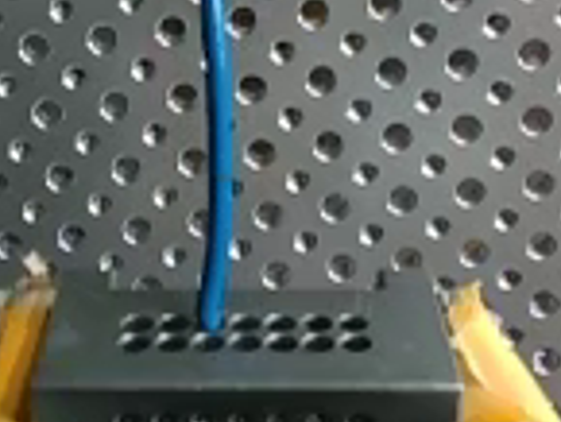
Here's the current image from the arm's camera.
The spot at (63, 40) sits 12.9 inches from the camera.
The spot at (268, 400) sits 4.3 inches from the camera.
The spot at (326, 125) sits 13.3 inches from the camera.
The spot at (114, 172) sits 13.6 inches from the camera.
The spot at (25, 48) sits 13.0 inches from the camera.
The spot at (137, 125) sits 13.3 inches from the camera.
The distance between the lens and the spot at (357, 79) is 13.1 inches.
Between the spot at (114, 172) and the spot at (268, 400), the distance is 9.5 inches.
